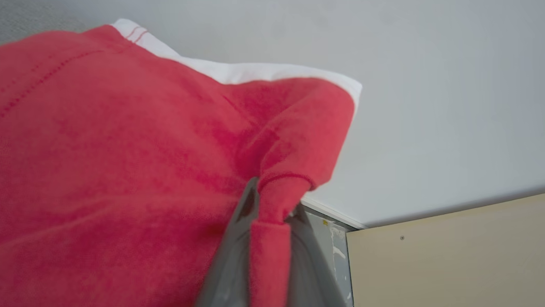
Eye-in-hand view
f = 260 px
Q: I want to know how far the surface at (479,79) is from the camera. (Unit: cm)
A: 34.5cm.
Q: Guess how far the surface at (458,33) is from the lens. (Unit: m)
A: 0.312m.
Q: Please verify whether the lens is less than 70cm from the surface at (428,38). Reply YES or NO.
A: YES.
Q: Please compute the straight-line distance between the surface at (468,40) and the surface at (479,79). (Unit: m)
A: 0.063m.
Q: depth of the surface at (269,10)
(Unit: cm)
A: 31.5cm.
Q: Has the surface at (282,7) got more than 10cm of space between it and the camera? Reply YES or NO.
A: YES.
